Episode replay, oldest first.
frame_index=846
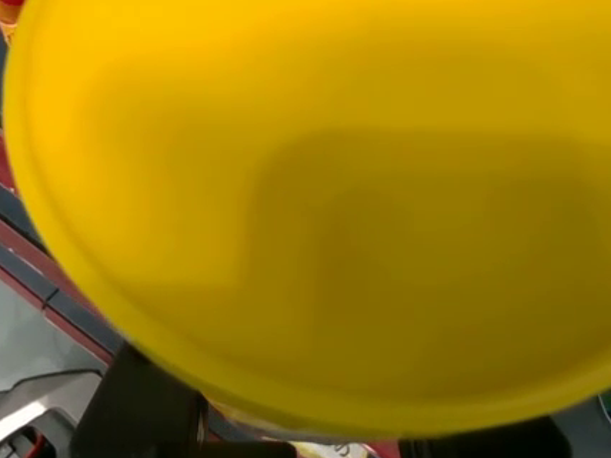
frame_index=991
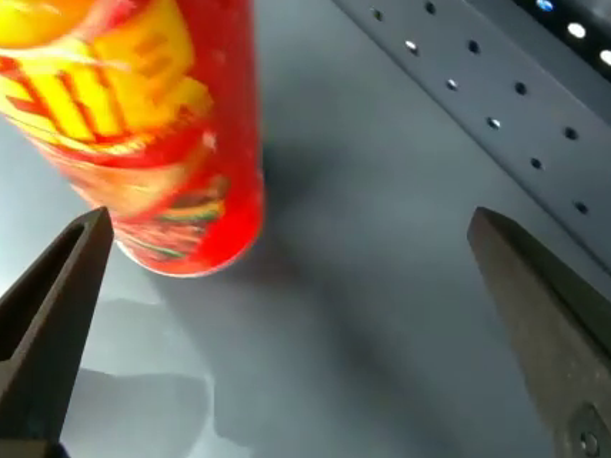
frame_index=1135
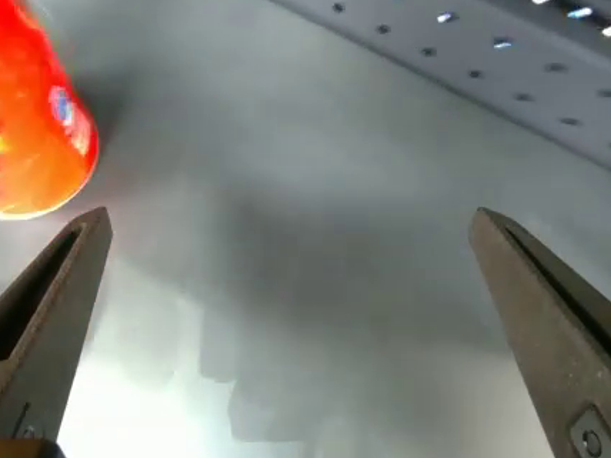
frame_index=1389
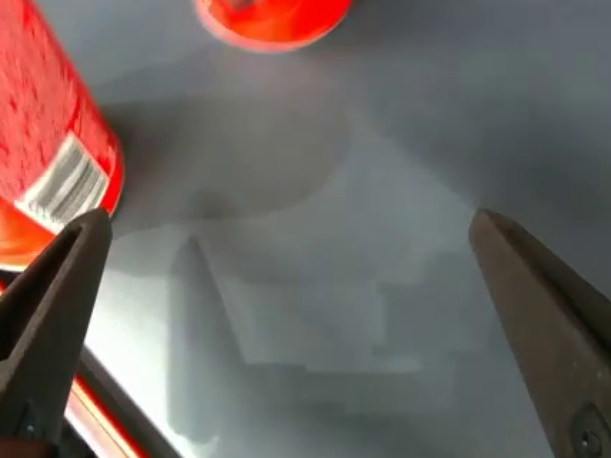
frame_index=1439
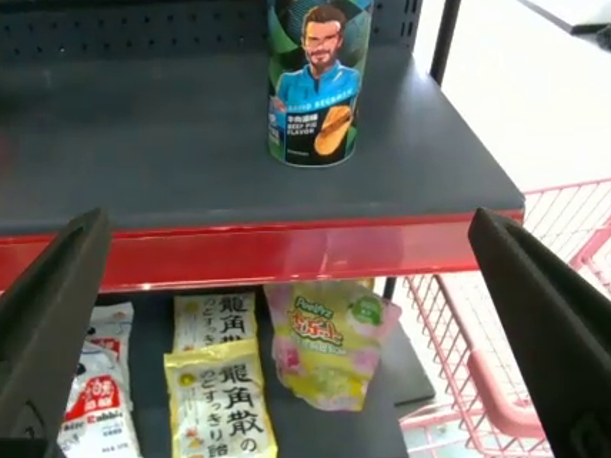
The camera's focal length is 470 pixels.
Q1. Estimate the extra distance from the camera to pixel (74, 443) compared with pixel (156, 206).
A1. 8.8 inches

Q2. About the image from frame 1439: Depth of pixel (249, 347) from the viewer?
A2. 25.6 inches

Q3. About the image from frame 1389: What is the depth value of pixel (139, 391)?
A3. 5.9 inches

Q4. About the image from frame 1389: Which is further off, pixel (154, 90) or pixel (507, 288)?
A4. Pixel (154, 90)

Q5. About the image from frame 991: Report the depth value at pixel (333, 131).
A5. 8.8 inches

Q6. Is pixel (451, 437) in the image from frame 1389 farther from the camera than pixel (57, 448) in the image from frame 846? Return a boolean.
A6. False

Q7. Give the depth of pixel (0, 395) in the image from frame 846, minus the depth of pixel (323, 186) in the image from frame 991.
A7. 25.5 inches

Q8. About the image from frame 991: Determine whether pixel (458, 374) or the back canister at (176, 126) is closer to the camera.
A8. The back canister at (176, 126)

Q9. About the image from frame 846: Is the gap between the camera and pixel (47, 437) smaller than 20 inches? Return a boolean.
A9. False

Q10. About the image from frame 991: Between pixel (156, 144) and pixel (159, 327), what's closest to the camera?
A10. Pixel (156, 144)

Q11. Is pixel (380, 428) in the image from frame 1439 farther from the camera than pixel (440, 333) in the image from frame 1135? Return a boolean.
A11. True

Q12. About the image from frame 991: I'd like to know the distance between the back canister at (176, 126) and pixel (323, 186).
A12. 4.7 inches

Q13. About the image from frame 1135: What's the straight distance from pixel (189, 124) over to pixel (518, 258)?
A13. 6.6 inches

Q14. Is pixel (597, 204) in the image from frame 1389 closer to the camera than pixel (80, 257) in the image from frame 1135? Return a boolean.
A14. False

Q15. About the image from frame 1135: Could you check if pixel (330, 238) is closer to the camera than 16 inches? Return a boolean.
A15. True

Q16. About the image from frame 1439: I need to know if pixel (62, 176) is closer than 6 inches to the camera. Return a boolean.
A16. False

